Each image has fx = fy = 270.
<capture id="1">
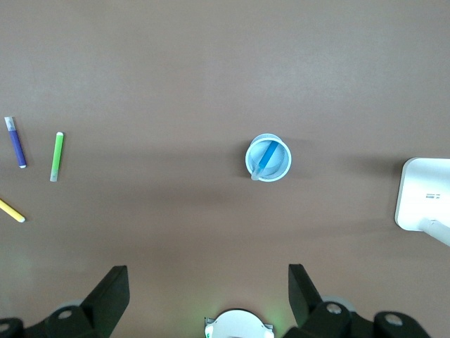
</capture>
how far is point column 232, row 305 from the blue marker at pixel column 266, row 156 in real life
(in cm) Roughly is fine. 43 centimetres
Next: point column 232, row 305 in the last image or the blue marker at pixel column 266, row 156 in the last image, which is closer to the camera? the blue marker at pixel column 266, row 156 in the last image
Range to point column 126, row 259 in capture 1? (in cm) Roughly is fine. 74 centimetres
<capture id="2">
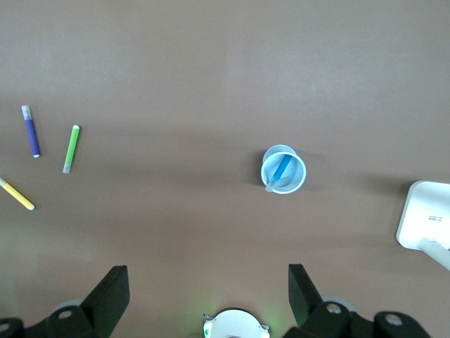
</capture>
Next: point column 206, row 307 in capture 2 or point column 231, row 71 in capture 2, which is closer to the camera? point column 231, row 71 in capture 2
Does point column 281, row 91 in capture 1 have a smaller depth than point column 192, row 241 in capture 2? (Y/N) Y
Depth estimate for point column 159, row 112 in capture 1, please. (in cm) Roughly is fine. 64 centimetres
